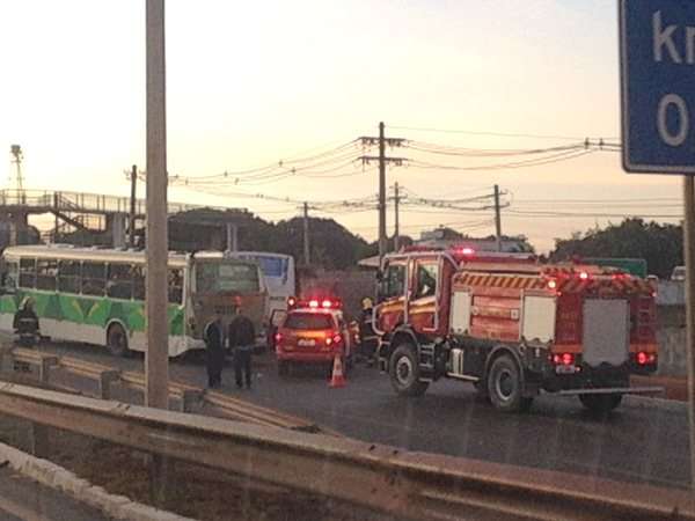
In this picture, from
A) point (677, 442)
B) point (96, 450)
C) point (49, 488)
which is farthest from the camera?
point (677, 442)

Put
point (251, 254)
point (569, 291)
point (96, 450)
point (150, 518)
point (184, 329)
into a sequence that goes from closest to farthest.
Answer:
1. point (150, 518)
2. point (96, 450)
3. point (569, 291)
4. point (184, 329)
5. point (251, 254)

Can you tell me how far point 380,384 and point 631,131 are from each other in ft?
75.2

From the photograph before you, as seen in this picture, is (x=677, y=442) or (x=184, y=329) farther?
(x=184, y=329)

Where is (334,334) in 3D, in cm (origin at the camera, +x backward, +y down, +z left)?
(-2889, 186, 34)

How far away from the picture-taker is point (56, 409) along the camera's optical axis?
1055 cm

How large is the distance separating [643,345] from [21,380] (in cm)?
1097

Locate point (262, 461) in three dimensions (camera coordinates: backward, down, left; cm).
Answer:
(-758, 133, 57)

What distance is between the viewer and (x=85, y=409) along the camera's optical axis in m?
9.97

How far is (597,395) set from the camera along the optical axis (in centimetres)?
2062

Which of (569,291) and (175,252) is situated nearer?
(569,291)

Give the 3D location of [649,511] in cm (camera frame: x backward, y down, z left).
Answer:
(-475, 104, -126)

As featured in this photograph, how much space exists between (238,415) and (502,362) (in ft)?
27.9

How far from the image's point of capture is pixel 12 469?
1090 centimetres

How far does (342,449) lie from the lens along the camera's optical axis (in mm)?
6828

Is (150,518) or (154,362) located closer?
(150,518)

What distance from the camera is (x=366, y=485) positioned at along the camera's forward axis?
21.6 ft

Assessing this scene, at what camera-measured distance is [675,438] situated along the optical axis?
56.5ft

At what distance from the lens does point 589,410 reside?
21078mm

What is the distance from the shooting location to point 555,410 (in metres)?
21.5

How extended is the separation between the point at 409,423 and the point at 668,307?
28724mm

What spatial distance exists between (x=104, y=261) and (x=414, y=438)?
2077 cm

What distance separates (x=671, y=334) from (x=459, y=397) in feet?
38.2
